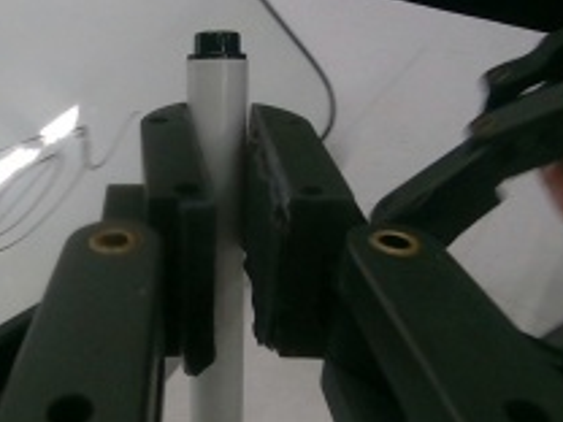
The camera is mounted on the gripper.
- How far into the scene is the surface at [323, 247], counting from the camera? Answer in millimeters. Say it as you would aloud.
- eighty-seven millimetres
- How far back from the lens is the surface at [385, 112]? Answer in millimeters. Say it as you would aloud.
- three hundred ninety-two millimetres
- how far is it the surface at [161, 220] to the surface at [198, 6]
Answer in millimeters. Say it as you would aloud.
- two hundred thirty-six millimetres
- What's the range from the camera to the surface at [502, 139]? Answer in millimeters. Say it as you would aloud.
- one hundred seventy-eight millimetres
